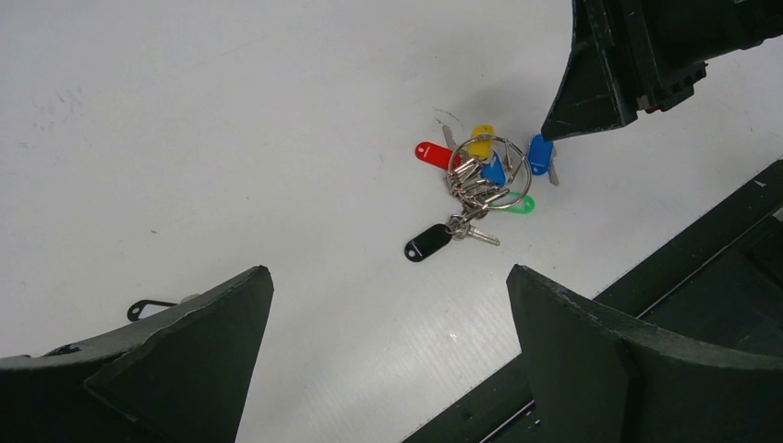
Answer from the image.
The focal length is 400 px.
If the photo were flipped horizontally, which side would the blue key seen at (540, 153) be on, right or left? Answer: Left.
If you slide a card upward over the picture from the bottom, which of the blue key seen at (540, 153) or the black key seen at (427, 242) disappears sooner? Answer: The black key.
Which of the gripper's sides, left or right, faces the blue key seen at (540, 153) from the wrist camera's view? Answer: Right.
